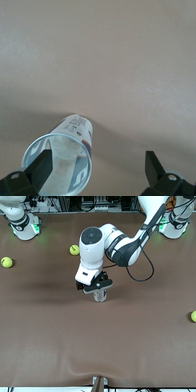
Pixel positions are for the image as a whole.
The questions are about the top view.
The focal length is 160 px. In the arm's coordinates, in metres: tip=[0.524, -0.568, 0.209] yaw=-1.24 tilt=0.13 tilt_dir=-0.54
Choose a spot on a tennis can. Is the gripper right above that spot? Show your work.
Tennis can: pixel (73, 139)
Where the gripper would land: (96, 125)
Offset right in the picture ≈ -0.032 m
Offset up in the picture ≈ 0.012 m, ignoring height (the point only appears below the landing spot because of the viewpoint)
Picture right, in the arm's axes = (cos(yaw), sin(yaw)) = (cos(-1.24), sin(-1.24)) = (0.325, -0.946)
Picture up, in the arm's axes = (-sin(yaw), cos(yaw)) = (0.946, 0.325)
Move = offset right * picture right + offset up * picture up = -0.032 * (0.325, -0.946) + 0.012 * (0.946, 0.325) = (0.001, 0.034) m
Target = tip + move = (0.524, -0.568) + (0.001, 0.034) = (0.525, -0.534) m
Length of the move = sqrt(0.001^2 + 0.034^2) = 0.034 m
Lined up (within 0.02 m)? 0.034 >= 0.02, so no
